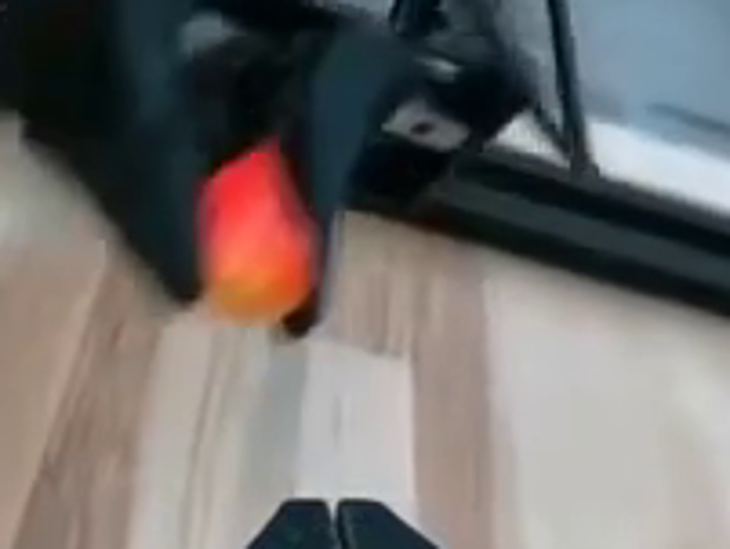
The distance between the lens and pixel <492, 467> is 45.9 cm.
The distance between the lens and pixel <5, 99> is 26.9 cm.
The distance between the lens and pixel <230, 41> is 28.6 cm.
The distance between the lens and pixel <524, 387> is 50.7 cm.
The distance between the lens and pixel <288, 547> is 9.2 cm.
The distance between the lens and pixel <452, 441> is 46.2 cm.
